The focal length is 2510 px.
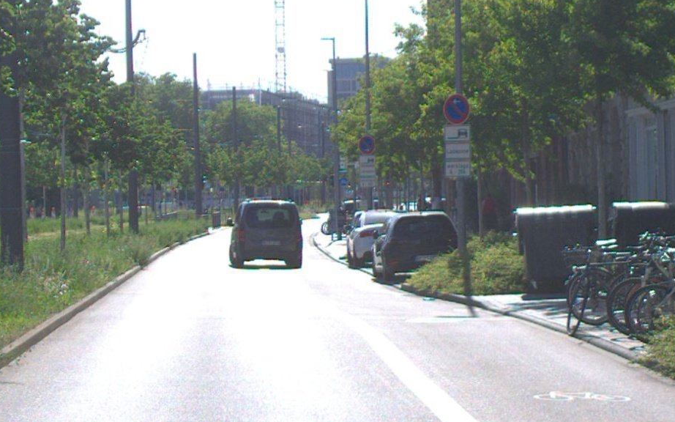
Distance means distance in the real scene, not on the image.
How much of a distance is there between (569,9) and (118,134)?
22.8m

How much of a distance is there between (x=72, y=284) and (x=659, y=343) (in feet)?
40.0

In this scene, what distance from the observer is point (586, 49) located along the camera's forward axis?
138ft

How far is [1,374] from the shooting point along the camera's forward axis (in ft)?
71.1

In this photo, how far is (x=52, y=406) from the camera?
19.4 meters

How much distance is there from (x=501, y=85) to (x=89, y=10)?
1245 cm

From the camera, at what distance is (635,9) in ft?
139

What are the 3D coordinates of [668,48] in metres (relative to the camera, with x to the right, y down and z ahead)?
(5.50, -2.68, 42.05)

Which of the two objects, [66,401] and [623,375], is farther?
[623,375]

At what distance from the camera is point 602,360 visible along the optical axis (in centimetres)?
2577

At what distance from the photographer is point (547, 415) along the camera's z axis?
762 inches

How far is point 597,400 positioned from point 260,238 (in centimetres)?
4579

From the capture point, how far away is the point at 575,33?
144ft

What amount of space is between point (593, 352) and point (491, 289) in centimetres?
1549

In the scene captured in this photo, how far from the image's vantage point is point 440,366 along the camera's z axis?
24636mm

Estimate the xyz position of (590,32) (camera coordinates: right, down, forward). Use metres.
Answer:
(4.18, -2.93, 41.68)

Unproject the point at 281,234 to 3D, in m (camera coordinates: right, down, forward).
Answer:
(-1.50, 0.63, 66.82)

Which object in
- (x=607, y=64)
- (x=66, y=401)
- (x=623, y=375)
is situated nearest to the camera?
(x=66, y=401)

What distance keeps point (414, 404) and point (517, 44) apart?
3327cm

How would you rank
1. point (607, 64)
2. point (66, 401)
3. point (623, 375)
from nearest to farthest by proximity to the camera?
1. point (66, 401)
2. point (623, 375)
3. point (607, 64)

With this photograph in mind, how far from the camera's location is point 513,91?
52830 mm
